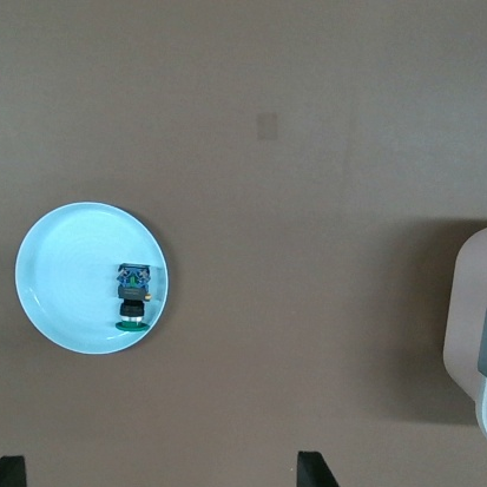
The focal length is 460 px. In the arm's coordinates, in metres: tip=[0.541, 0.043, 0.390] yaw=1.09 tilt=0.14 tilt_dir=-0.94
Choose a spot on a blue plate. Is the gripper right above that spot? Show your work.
Blue plate: pixel (73, 252)
Where the gripper would land: (205, 268)
Error right in the picture ≈ -0.161 m
Error up in the picture ≈ 0.022 m
Picture right, in the arm's axes = (cos(yaw), sin(yaw)) = (cos(1.09), sin(1.09)) = (0.462, 0.887)
Picture up, in the arm's axes = (-sin(yaw), cos(yaw)) = (-0.887, 0.462)
Move = error right · picture right + error up · picture up = -0.161 · (0.462, 0.887) + 0.022 · (-0.887, 0.462) = (-0.094, -0.133) m
Goal = tip + move = (0.541, 0.043) + (-0.094, -0.133) = (0.447, -0.090) m
Distance to move = √((-0.094)² + (-0.133)²) = 0.163 m
Lined up (within 0.02 m)? 0.163 ≥ 0.02, so no
